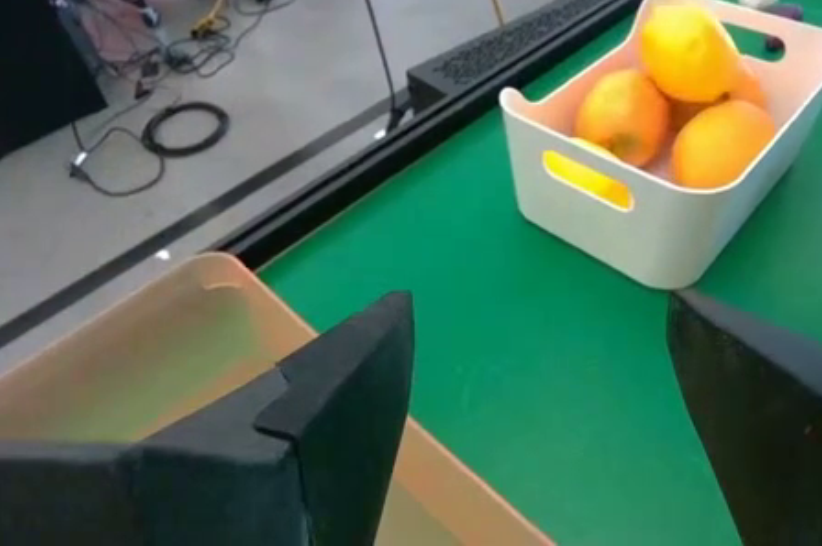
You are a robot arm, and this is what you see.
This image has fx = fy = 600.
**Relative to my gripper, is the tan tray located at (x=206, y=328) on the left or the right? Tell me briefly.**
Left, no doubt.

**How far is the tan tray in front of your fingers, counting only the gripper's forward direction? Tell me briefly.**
15.3 cm in the pointing direction.

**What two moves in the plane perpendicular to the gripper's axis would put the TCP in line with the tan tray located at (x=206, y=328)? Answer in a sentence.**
The gripper should go 14.5 cm to the left and 9.0 cm down.

